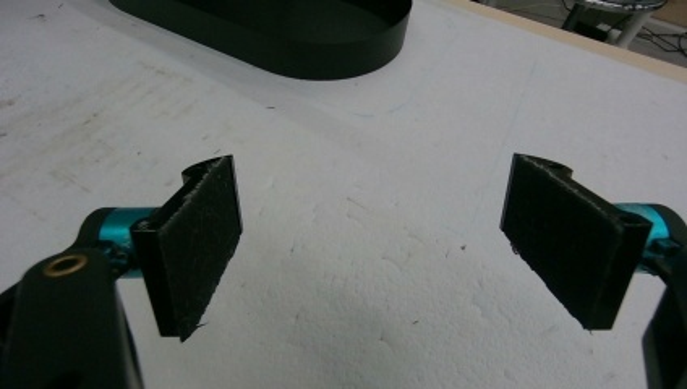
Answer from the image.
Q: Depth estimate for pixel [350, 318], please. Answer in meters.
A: I'd say 0.155 meters.
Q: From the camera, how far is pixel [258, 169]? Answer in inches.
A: Close to 8.0 inches.
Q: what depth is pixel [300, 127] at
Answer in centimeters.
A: Somewhere near 22.8 centimeters.
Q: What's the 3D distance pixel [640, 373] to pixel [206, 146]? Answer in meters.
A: It comes to 0.241 meters.
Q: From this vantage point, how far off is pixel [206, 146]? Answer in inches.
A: 8.3 inches from the camera.
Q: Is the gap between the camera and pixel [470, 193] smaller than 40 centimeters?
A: Yes.
